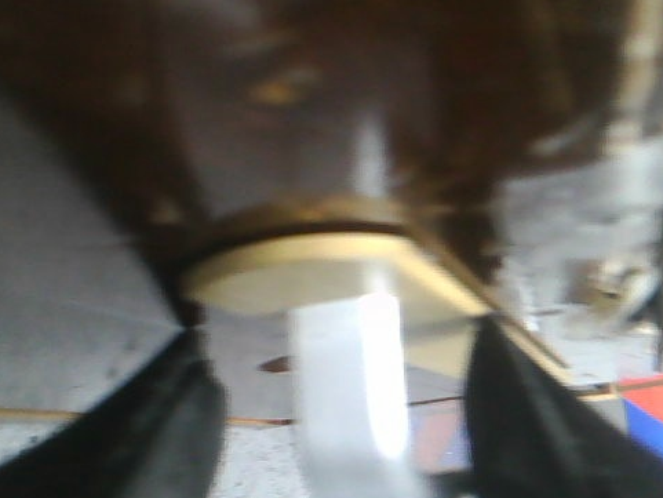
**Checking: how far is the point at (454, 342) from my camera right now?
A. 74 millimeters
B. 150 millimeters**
B

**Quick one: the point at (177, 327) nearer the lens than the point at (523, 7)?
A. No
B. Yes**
A

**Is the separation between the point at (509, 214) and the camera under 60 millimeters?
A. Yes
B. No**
B

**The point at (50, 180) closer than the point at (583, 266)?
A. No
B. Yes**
B

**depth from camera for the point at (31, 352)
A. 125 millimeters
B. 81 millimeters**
A

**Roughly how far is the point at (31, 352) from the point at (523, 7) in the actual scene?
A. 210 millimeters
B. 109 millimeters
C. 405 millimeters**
B

